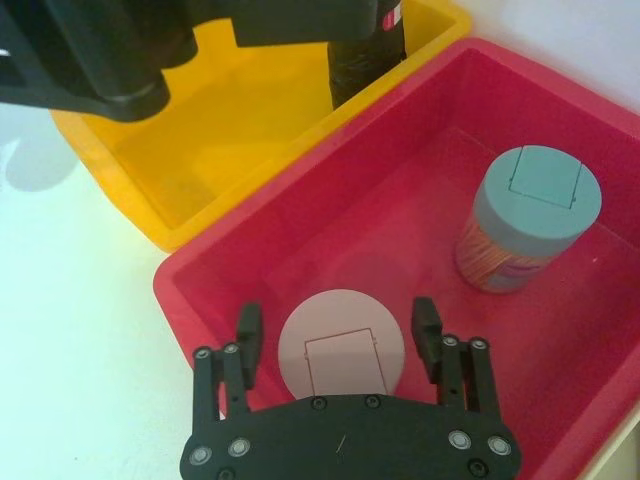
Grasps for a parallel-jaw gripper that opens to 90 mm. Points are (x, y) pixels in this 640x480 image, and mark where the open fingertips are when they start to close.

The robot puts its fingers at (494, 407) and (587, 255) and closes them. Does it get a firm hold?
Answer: No

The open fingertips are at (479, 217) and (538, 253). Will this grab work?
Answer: No

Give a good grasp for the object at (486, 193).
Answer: [[457, 187], [588, 259]]

